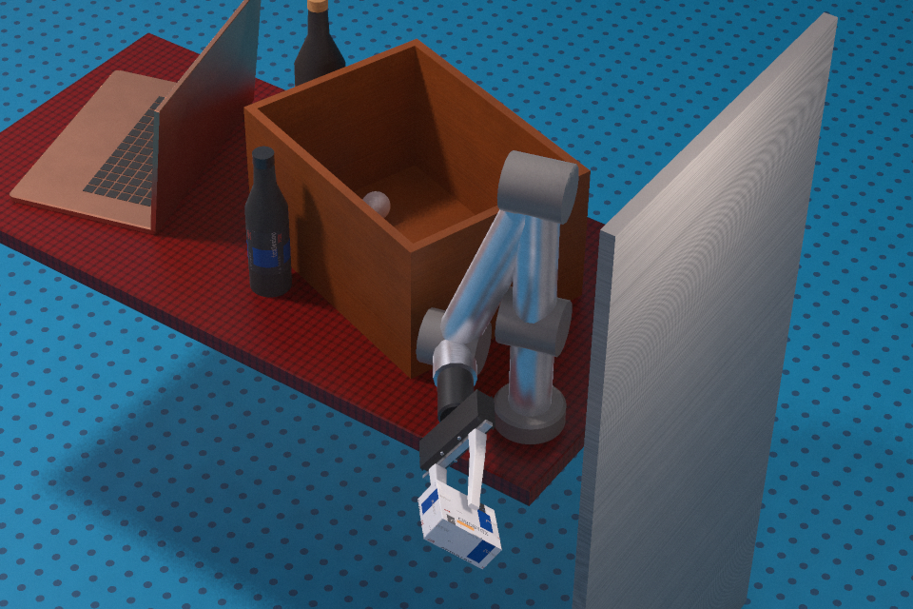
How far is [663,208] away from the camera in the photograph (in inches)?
92.07

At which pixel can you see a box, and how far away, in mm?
(458,524), 2388 mm

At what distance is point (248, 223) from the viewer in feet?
9.23

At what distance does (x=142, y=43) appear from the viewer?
11.071ft

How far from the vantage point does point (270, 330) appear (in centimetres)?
283.0

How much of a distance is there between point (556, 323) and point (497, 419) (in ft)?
0.62

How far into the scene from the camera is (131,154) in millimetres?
3117

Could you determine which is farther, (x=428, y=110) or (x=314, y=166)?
(x=428, y=110)

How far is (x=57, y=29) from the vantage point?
180.67 inches

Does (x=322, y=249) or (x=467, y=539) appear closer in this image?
(x=467, y=539)

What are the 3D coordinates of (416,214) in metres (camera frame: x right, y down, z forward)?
(-0.060, -0.134, 3.029)

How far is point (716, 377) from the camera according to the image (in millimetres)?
2741

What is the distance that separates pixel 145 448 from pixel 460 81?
1032 mm

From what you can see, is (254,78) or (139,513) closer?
(254,78)

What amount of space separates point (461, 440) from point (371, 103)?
67.8cm

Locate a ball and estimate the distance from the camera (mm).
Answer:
[378, 203], 2988 mm

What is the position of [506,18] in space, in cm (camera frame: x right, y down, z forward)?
(11.4, -65.2, 464.5)

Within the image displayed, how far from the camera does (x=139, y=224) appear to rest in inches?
117.66

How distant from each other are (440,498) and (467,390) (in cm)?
20.9
